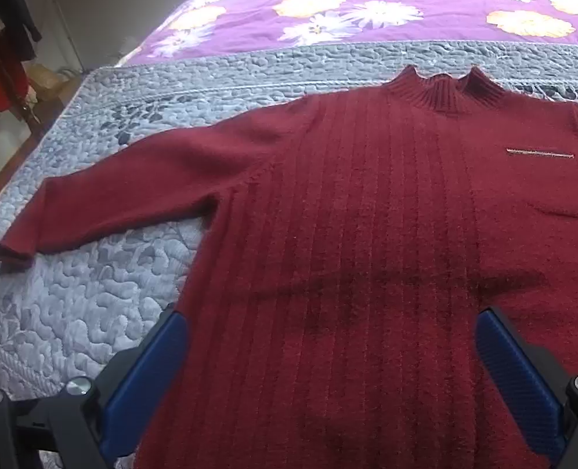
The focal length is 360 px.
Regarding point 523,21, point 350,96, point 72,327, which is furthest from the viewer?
point 523,21

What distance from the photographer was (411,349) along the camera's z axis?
0.23 metres

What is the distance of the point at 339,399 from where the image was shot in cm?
21.6

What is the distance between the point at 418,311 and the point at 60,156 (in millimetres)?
616

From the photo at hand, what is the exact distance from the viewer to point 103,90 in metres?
0.68

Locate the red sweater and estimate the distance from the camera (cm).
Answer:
[390, 254], 27.0 cm

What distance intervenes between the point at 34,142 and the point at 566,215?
2568mm

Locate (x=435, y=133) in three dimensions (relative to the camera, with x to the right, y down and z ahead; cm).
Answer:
(16.1, -11.2, 36.0)

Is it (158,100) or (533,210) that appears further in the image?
(158,100)

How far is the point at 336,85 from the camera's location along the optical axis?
48.5 cm

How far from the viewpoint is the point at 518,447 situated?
0.531 ft

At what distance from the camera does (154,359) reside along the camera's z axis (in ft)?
0.31

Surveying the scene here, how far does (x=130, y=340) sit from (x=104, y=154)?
1.065 ft

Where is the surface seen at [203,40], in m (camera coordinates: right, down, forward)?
(-0.224, -0.472, 0.771)

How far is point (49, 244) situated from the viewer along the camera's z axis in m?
0.38

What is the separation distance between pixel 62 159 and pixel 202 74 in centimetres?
30.4

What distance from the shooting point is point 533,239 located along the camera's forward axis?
0.801ft

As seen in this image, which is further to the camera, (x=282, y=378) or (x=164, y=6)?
(x=164, y=6)
